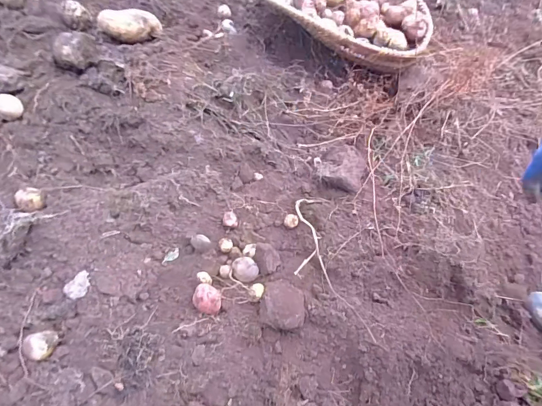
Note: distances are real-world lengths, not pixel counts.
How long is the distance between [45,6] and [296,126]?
760 mm

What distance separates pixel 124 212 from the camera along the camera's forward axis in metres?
0.781

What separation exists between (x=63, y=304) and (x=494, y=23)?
2150 millimetres

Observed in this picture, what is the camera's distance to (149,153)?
3.002ft

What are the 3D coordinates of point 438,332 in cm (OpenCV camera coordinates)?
(37.6, 29.0, 76.5)

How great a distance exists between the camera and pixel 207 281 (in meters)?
0.762

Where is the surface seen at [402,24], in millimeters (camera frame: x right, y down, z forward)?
(459, -619, 1247)

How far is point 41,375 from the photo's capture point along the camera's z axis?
619 millimetres

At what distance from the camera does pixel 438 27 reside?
5.647ft

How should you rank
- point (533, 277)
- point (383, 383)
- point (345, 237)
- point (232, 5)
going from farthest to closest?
1. point (232, 5)
2. point (533, 277)
3. point (345, 237)
4. point (383, 383)

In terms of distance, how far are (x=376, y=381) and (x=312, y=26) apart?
0.947 m

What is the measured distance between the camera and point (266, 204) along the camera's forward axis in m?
0.940

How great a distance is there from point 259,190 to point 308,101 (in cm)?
34.6

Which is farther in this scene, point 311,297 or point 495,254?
point 495,254

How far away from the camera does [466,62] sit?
1216mm

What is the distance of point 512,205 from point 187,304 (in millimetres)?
952

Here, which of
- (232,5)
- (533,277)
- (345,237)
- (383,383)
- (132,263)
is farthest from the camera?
(232,5)

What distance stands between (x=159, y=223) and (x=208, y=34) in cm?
66.1

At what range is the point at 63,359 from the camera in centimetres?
64.4

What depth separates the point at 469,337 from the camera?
0.787 m

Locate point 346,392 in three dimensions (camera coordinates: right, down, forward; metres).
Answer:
(0.150, 0.377, 0.682)

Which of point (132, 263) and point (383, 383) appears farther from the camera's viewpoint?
point (132, 263)

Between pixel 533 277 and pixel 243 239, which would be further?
pixel 533 277
